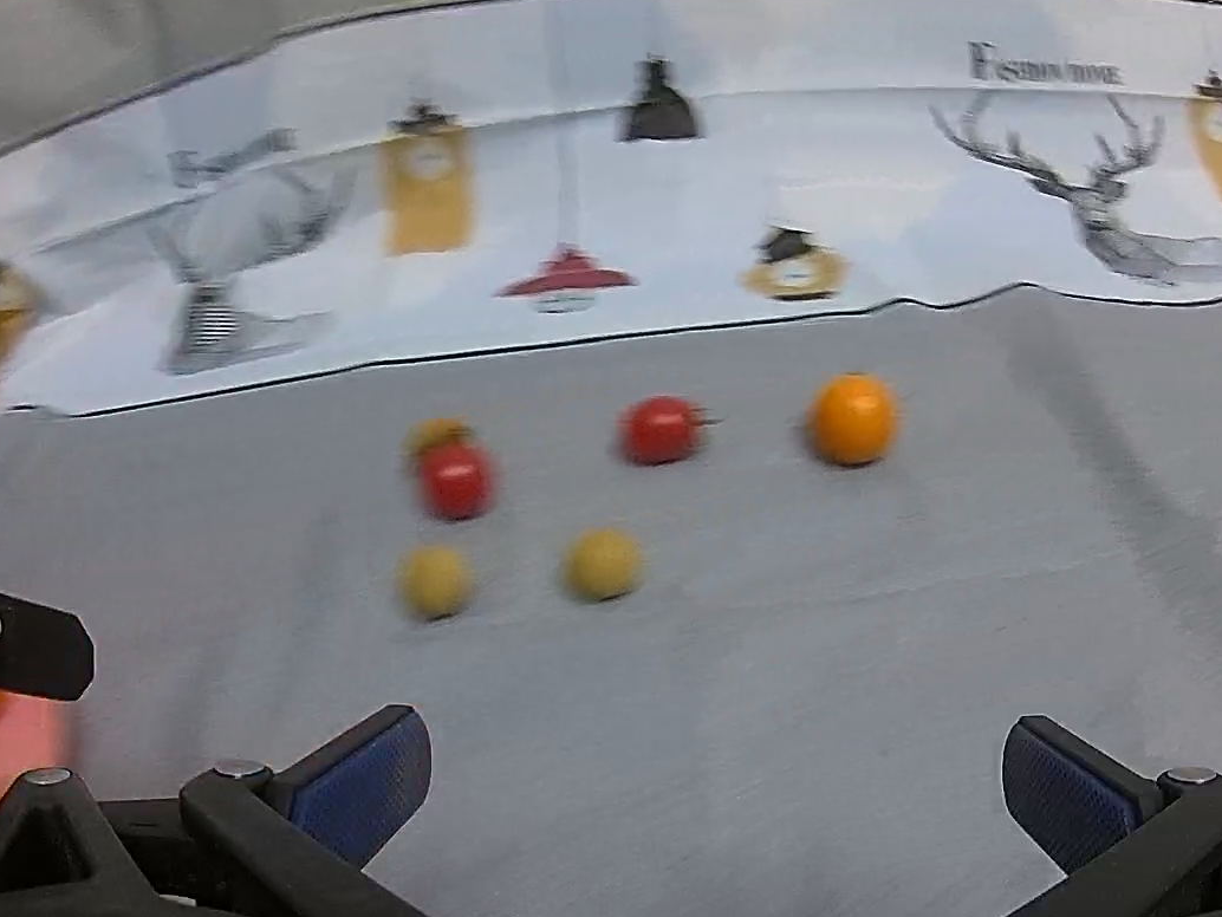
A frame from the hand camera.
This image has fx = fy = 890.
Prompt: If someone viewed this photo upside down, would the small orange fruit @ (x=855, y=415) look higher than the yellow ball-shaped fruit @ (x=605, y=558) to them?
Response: no

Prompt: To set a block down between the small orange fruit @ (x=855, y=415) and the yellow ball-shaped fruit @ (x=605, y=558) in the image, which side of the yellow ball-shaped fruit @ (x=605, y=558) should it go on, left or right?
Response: right

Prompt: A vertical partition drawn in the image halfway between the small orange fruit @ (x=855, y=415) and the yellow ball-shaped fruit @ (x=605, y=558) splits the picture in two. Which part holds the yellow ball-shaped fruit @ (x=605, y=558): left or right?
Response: left

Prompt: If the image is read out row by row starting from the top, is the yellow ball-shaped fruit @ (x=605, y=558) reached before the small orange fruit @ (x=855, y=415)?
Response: no

